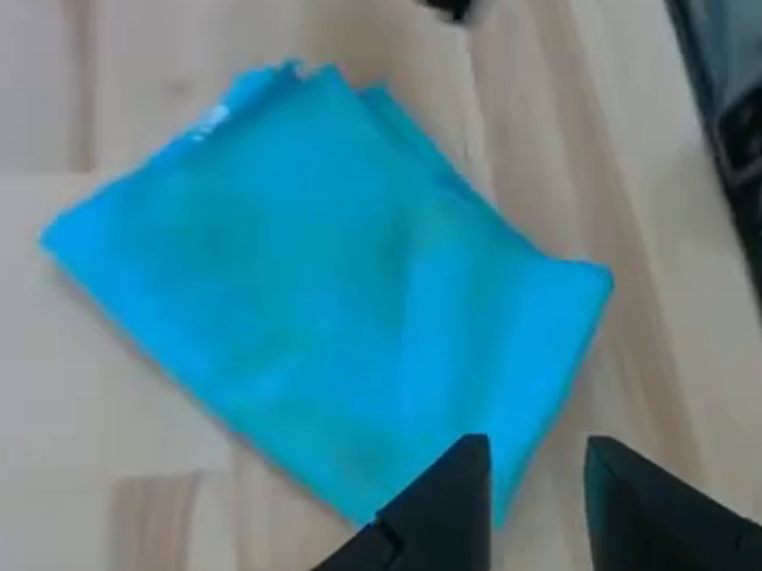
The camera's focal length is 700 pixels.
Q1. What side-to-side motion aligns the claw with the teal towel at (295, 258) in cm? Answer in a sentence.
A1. For the fingers to line up with the teal towel, the hand should shift 8.4 centimetres left.

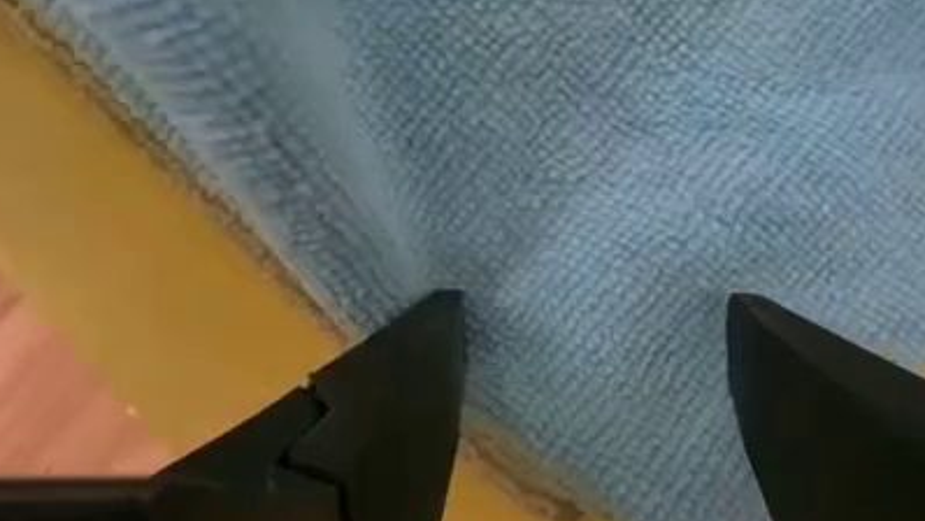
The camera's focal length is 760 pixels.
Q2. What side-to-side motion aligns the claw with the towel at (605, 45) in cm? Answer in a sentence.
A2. For the fingers to line up with the towel at (605, 45), the hand should shift 0.2 centimetres right.

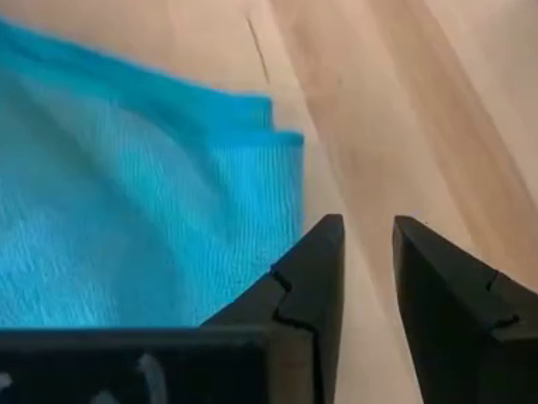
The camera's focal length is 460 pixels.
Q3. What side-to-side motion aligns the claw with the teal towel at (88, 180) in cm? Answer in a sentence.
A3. For the fingers to line up with the teal towel, the hand should shift 8.8 centimetres left.

